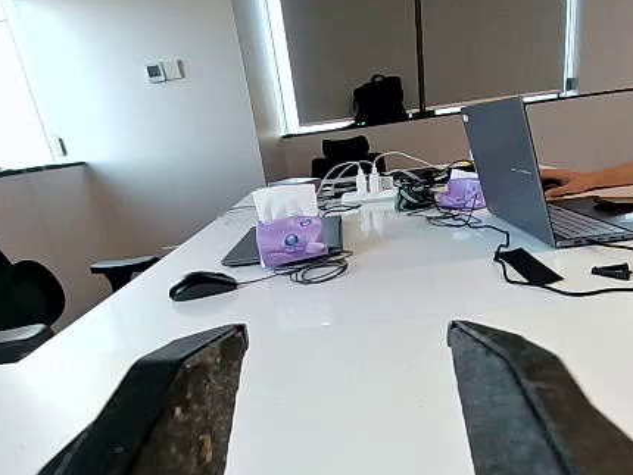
Operator: Need depth of the spot at column 532, row 213 from the camera. (in m)
Robot: 0.729m
Operator: Which one is closer up, the spot at column 501, row 343 or the spot at column 526, row 296?
Robot: The spot at column 501, row 343
Operator: Do you think the spot at column 616, row 296 or the spot at column 192, row 290 is closer to the camera?
Robot: The spot at column 616, row 296
Operator: How far is the spot at column 289, row 211 from where the picture was taken (m)?
Robot: 0.818m
Operator: Depth to the spot at column 329, row 250, please. (in m)
Robot: 0.858m
